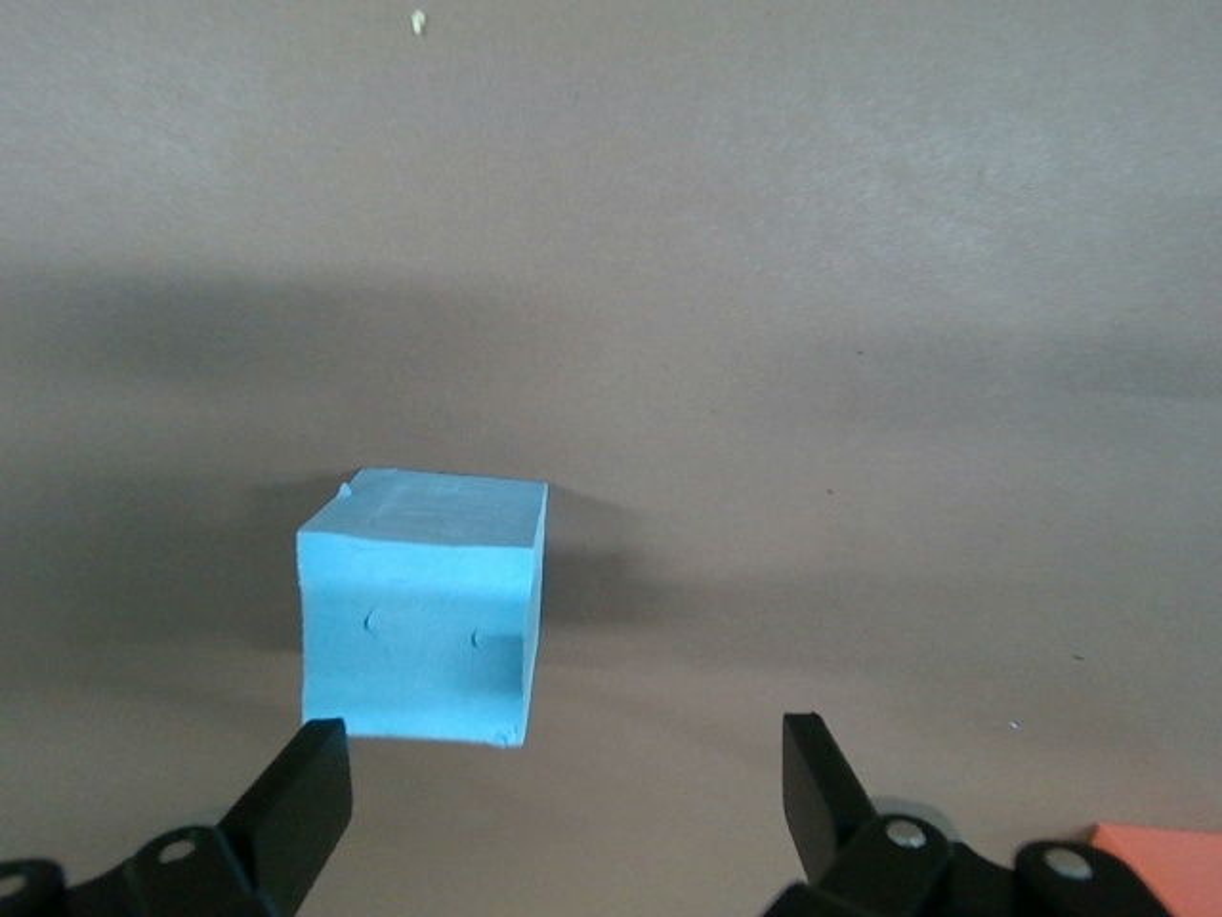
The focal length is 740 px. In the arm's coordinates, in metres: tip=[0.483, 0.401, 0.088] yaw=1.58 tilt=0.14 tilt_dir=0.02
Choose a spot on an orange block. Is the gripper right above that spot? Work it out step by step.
Orange block: at (1177, 864)
Going straight down, the gripper lands at: (580, 568)
Gap right in the picture ≈ 0.231 m
Gap up in the picture ≈ -0.129 m
Picture right, in the arm's axes = (cos(yaw), sin(yaw)) = (cos(1.58), sin(1.58)) = (-0.009, 1.000)
Picture up, in the arm's axes = (-sin(yaw), cos(yaw)) = (-1.000, -0.009)
Move = gap right · picture right + gap up · picture up = 0.231 · (-0.009, 1.000) + (-0.129) · (-1.000, -0.009) = (0.127, 0.232) m
Target = tip + move = (0.483, 0.401) + (0.127, 0.232) = (0.610, 0.633) m
Length of the move = √(0.127² + 0.232²) = 0.264 m
Lined up (within 0.02 m)? 0.264 ≥ 0.02, so no
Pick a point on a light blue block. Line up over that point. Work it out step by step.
Light blue block: at (422, 562)
Going straight down, the gripper lands at: (580, 568)
Gap right in the picture ≈ -0.034 m
Gap up in the picture ≈ 0.032 m
Picture right, in the arm's axes = (cos(yaw), sin(yaw)) = (cos(1.58), sin(1.58)) = (-0.009, 1.000)
Picture up, in the arm's axes = (-sin(yaw), cos(yaw)) = (-1.000, -0.009)
Move = gap right · picture right + gap up · picture up = -0.034 · (-0.009, 1.000) + 0.032 · (-1.000, -0.009) = (-0.032, -0.034) m
Target = tip + move = (0.483, 0.401) + (-0.032, -0.034) = (0.451, 0.367) m
Length of the move = √((-0.032)² + (-0.034)²) = 0.047 m
Lined up already (within 0.02 m)? 0.047 ≥ 0.02, so no
